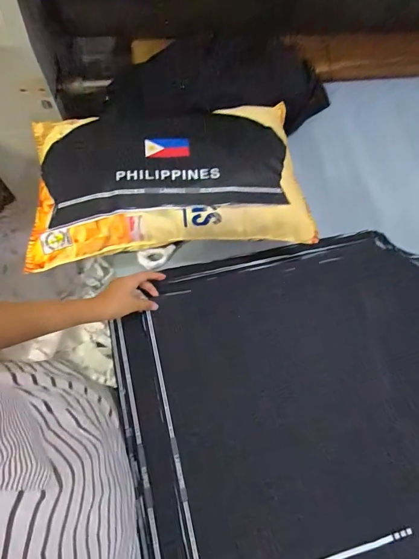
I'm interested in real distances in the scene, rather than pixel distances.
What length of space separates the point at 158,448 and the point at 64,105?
2.955ft

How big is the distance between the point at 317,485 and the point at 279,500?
6.3 cm

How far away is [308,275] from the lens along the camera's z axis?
65.9 centimetres

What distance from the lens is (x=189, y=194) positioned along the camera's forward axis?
1.865 feet

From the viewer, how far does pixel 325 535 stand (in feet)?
1.654

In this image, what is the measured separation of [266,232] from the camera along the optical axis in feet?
1.999

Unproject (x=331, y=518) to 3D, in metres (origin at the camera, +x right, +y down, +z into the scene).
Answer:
(0.181, 0.355, 0.514)

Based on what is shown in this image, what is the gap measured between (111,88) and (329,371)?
83.8 cm

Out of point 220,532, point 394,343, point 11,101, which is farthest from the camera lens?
point 11,101

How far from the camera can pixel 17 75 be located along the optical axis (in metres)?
0.760

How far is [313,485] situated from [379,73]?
0.993m

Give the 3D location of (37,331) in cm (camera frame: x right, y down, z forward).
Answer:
(-22.5, 6.8, 45.4)

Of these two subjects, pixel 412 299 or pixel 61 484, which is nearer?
pixel 61 484

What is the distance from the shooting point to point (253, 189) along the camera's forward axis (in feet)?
1.911

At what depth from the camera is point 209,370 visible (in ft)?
1.984

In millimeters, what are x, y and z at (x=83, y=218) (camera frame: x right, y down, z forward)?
(-204, -98, 559)

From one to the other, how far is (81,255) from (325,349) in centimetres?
45.7

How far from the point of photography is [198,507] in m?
0.523

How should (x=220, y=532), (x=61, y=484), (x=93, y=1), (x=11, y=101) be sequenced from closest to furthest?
(x=61, y=484) < (x=220, y=532) < (x=93, y=1) < (x=11, y=101)

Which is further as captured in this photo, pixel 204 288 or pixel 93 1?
pixel 93 1

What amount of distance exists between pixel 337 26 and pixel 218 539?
1.048 metres

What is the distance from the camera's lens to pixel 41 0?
74.0cm

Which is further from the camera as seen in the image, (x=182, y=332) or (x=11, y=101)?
(x=11, y=101)
